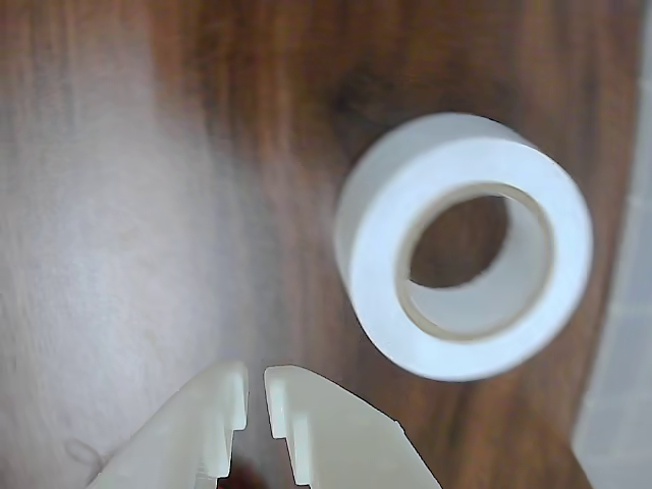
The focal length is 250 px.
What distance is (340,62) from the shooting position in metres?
0.15

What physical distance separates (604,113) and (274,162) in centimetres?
22.8

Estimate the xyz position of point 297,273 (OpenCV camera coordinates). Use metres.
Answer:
(-0.015, 0.021, 0.177)

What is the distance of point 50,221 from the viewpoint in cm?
15.8

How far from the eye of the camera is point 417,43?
14.9cm

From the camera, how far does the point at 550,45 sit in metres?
0.15

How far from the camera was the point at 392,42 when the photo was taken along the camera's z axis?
0.15 m

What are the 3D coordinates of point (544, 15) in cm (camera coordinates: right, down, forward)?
(13.9, -14.1, 14.9)

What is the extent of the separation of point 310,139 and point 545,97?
156 millimetres

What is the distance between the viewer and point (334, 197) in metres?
0.17

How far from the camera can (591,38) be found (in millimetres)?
154

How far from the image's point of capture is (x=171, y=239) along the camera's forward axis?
0.17m

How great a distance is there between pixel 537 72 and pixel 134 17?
9.59 inches

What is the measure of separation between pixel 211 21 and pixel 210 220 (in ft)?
0.37
